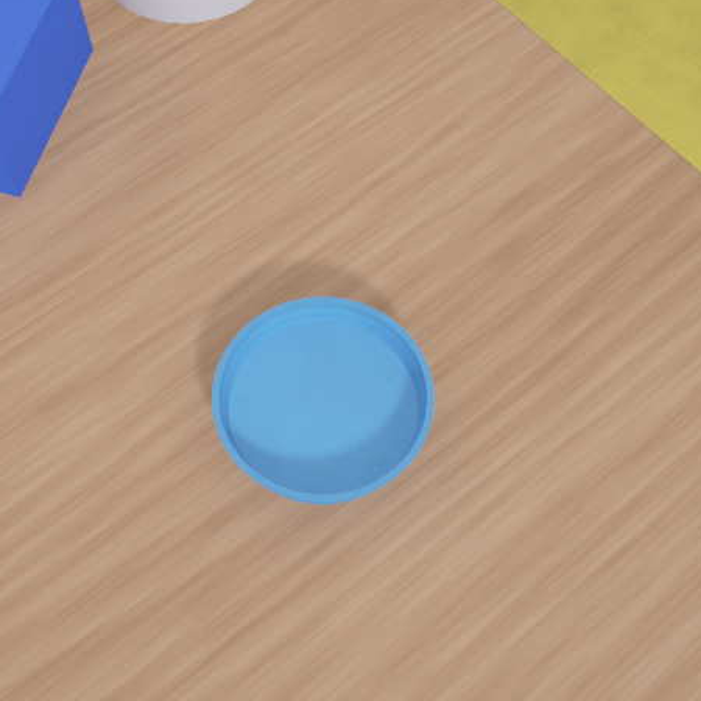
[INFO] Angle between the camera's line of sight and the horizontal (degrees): 64
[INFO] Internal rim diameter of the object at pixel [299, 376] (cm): 5.2
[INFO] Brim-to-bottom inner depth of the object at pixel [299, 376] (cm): 0.7
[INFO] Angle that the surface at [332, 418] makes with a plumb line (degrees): 90
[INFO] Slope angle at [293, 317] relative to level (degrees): 75
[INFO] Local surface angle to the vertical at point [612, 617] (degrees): 90
